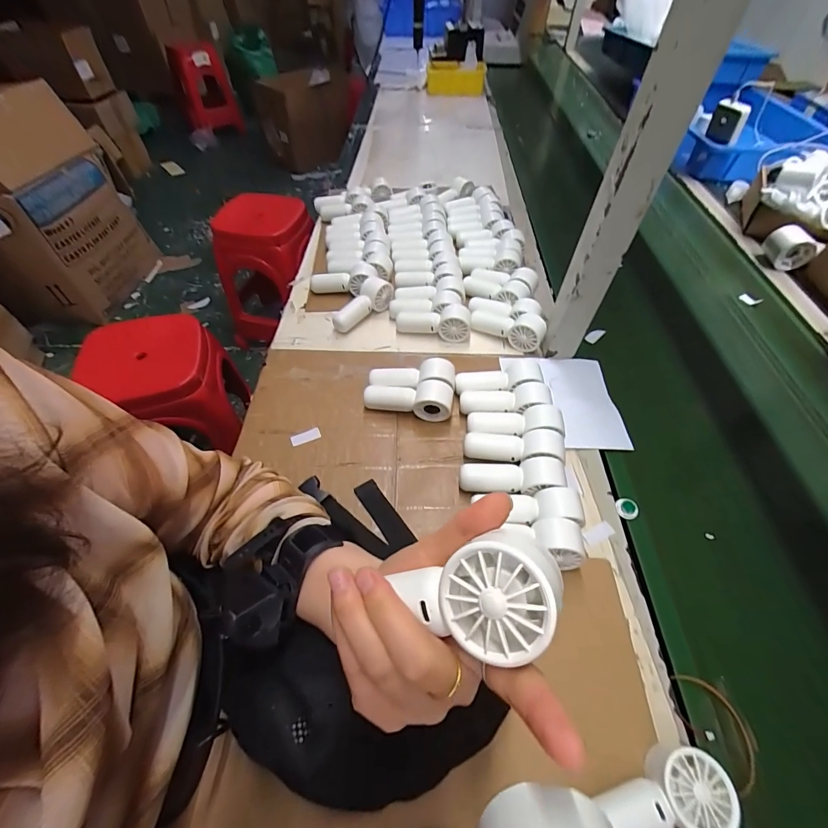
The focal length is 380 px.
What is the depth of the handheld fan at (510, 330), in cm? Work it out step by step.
Opposite edges: (470, 327), (546, 331)
Physical size: about 11.2 cm
Size in the image = sqrt((546 - 470)^2 + (331 - 327)^2) = 76 px
Depth = focal length * physical size / size in the image = 380 * 11.2 / 76 = 56.0 cm
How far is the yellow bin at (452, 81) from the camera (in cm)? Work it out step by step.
Opposite edges: (426, 78), (484, 79)
Physical size: about 20.8 cm
Size in the image = sqrt((484 - 426)^2 + (79 - 78)^2) = 58 px
Depth = focal length * physical size / size in the image = 380 * 20.8 / 58 = 136.3 cm
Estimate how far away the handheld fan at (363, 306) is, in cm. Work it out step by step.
Opposite edges: (387, 281), (338, 333)
Physical size: about 11.1 cm
Size in the image = sqrt((387 - 338)^2 + (333 - 281)^2) = 71 px
Depth = focal length * physical size / size in the image = 380 * 11.1 / 71 = 59.4 cm
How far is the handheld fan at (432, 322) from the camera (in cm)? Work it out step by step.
Opposite edges: (395, 323), (470, 323)
Physical size: about 11.3 cm
Size in the image = 470 - 395 = 75 px
Depth = focal length * physical size / size in the image = 380 * 11.3 / 75 = 57.3 cm
